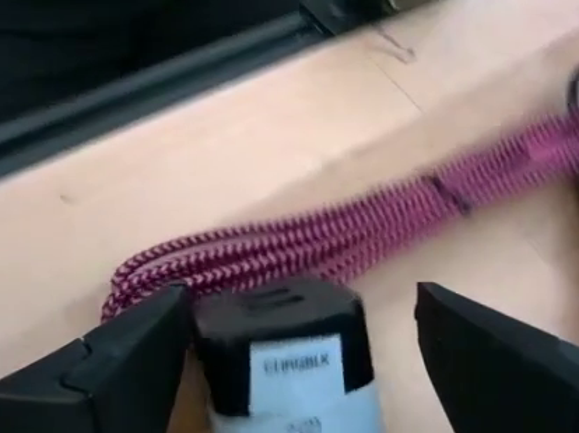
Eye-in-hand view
Robot, how far are your fingertips from the tiny white-and-black block? Roughly is fine.
3 centimetres
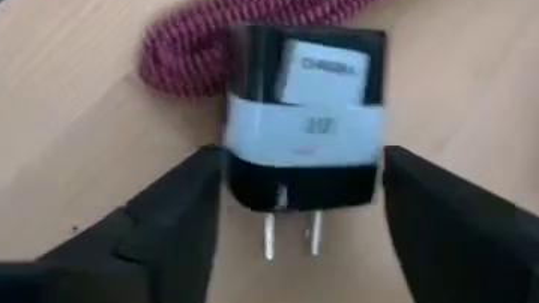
Robot, how far are your fingertips from the white-and-black block? Roughly is fine.
1 centimetre
